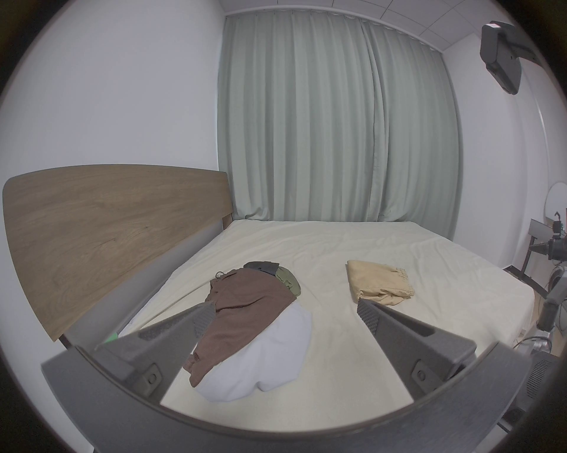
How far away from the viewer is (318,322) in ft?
1.312

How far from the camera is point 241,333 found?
0.310m

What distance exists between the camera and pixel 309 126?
4.054 ft

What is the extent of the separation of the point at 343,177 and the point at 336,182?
0.082 meters

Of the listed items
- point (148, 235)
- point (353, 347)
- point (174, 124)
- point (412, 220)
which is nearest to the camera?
point (353, 347)

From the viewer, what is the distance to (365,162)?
132.1 cm

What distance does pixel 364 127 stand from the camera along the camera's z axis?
1.193 m

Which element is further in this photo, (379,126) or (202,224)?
(379,126)

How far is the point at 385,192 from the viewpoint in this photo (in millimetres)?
1397

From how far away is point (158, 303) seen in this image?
0.403 m

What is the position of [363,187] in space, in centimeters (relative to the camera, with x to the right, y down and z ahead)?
(80.6, -39.6, 140.7)

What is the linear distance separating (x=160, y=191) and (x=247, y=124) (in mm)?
1031

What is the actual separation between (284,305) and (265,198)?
3.823 feet

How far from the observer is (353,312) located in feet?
1.377

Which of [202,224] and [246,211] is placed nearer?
[202,224]

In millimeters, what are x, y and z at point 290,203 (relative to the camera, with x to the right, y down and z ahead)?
(69, -226, 1466)

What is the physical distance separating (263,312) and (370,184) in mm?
1488

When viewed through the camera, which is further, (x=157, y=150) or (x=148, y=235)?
(x=157, y=150)

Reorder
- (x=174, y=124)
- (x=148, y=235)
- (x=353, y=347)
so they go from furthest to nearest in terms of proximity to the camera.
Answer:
(x=174, y=124) > (x=148, y=235) > (x=353, y=347)

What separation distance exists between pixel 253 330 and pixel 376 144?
5.451 ft

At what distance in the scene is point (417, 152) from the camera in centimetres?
118.4

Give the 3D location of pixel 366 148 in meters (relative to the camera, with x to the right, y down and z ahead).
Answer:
(0.807, -0.760, 1.269)

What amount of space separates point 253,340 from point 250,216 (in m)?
1.246
